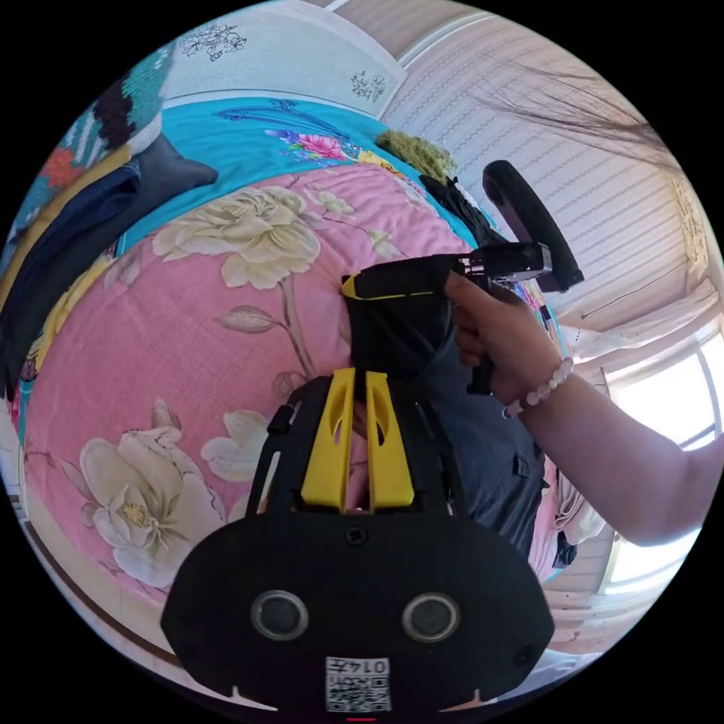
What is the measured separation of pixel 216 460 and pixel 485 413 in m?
0.342

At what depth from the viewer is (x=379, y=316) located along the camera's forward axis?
21.1 cm

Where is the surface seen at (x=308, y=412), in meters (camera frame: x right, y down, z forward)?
(-0.024, 0.019, 0.089)

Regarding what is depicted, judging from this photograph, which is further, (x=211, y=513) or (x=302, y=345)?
(x=302, y=345)

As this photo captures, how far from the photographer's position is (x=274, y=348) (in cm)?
15.8

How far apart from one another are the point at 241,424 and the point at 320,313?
12.1cm

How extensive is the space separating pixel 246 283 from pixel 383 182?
481 mm

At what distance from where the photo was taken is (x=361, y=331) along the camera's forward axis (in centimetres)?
20.9

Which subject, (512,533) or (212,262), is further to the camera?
(512,533)

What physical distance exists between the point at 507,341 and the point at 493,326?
0.015 meters

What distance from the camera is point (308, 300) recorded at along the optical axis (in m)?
0.193

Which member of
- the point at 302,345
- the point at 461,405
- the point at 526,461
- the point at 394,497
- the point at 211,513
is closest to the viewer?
the point at 394,497

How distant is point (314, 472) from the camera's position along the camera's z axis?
67 millimetres

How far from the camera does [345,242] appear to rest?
0.255 meters

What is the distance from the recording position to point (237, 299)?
15.1 cm

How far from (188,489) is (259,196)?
1.082 feet

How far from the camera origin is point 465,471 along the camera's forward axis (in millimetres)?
242

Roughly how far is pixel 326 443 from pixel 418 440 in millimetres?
36

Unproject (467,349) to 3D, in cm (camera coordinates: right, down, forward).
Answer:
(8.9, -1.7, 17.2)

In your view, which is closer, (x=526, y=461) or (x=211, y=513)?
(x=211, y=513)

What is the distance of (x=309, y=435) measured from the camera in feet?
0.260

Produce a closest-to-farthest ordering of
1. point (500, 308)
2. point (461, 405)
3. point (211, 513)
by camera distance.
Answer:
point (211, 513) → point (500, 308) → point (461, 405)

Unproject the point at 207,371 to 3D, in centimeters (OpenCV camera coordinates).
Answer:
(-10.8, 0.1, 12.3)
